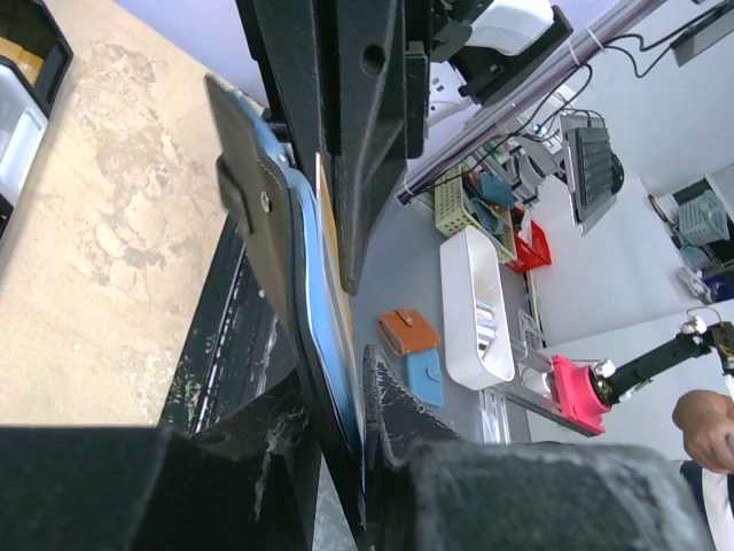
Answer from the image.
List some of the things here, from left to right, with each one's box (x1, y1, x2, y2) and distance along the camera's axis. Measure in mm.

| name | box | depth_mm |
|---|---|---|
| white plastic bin | [0, 65, 47, 207] | 451 |
| brown leather wallet | [377, 310, 440, 356] | 734 |
| blue wallet | [406, 349, 444, 408] | 734 |
| beige plastic basket | [435, 163, 517, 264] | 980 |
| white plastic bin | [440, 226, 515, 390] | 879 |
| red plastic basket | [507, 222, 552, 273] | 3220 |
| black keyboard | [572, 127, 614, 208] | 784 |
| gray plastic basket | [679, 191, 729, 246] | 2611 |

